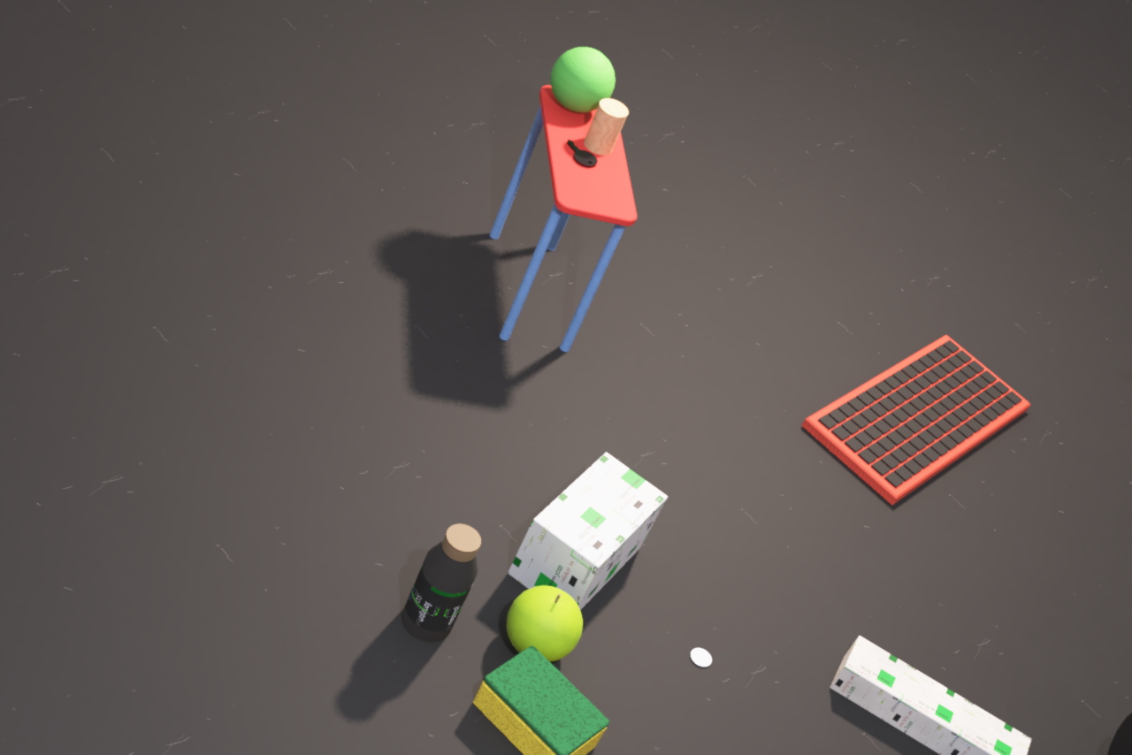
Operator: I'm trying to figure out if the bottle at column 442, row 585 or the ball at column 582, row 79 is closer to the camera. Which?
Robot: the bottle
Operator: What depth would a depth sensor at the camera report for the box at column 588, row 531? Round it.
Robot: Estimated at 1.5 m.
Operator: i need the depth for the key at column 583, row 156
Round it.
Robot: It's roughly 1.7 m from the lens.
